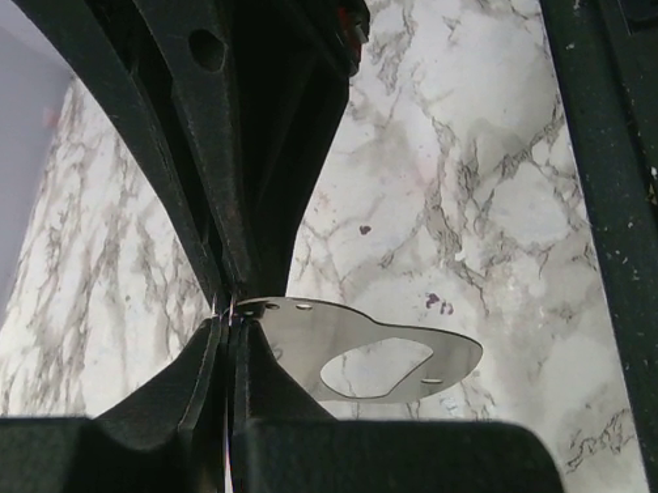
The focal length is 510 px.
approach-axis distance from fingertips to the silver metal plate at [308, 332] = 0.008 m
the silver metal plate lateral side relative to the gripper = right
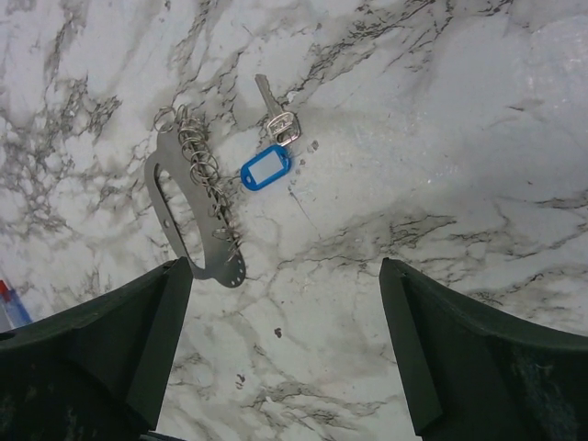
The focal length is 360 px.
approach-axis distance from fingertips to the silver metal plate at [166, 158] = 0.167 m
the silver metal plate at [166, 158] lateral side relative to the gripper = left
